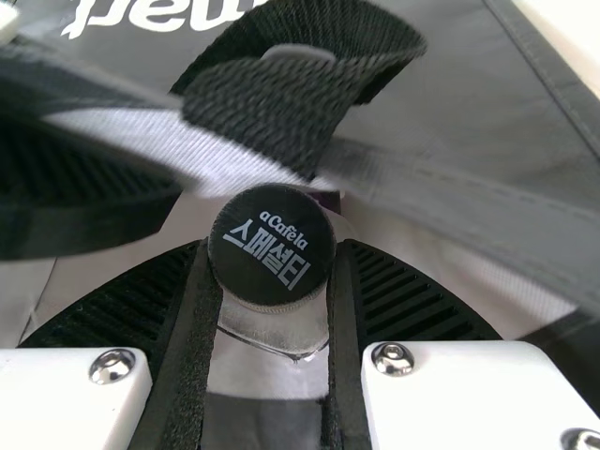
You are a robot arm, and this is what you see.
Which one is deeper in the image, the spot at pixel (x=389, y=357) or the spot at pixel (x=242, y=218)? The spot at pixel (x=242, y=218)
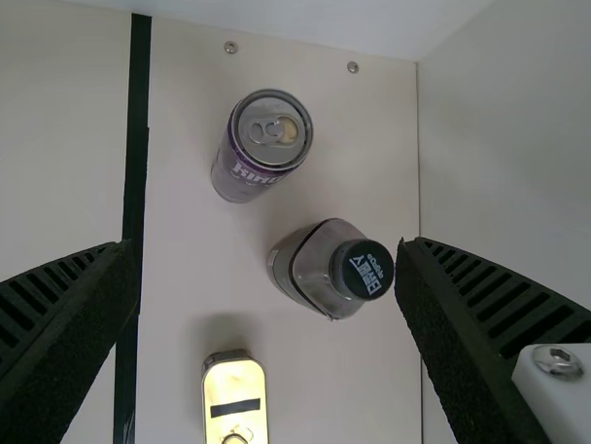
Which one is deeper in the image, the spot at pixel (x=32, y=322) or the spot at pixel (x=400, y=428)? The spot at pixel (x=400, y=428)
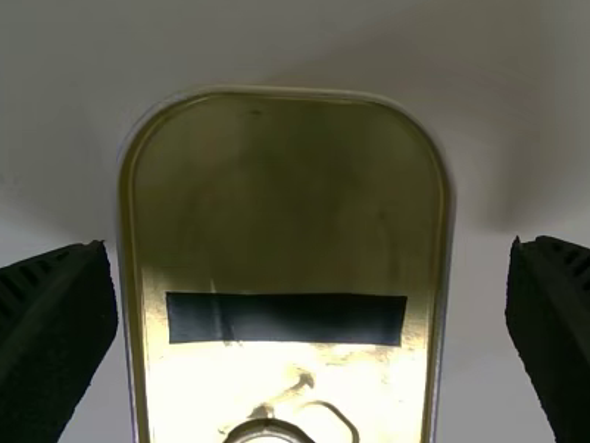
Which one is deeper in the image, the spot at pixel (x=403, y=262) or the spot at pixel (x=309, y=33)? The spot at pixel (x=309, y=33)
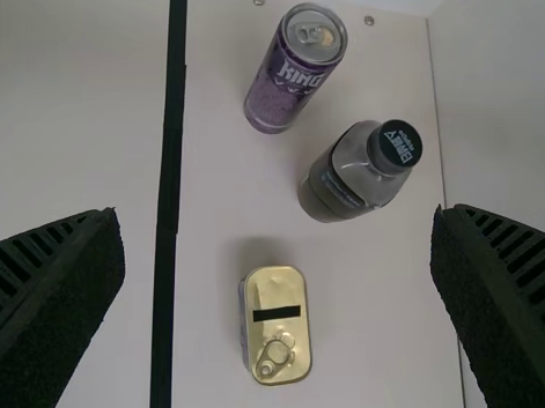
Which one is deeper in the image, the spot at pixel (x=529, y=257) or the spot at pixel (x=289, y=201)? The spot at pixel (x=289, y=201)
